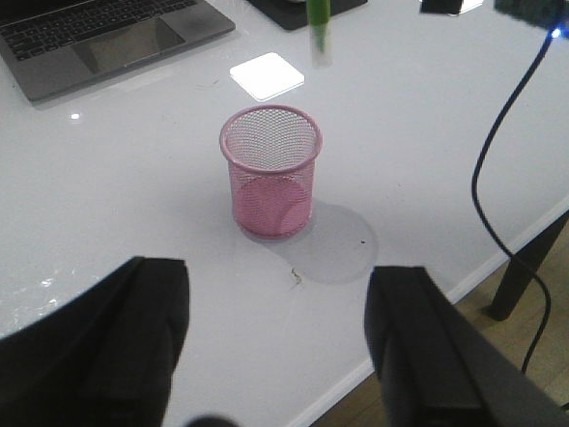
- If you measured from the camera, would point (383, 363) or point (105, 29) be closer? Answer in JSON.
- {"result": "point (383, 363)"}
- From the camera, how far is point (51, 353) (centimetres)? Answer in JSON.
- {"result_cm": 7.6}
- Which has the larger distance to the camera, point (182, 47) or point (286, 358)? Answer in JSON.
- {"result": "point (182, 47)"}
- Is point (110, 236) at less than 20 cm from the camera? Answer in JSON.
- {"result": false}
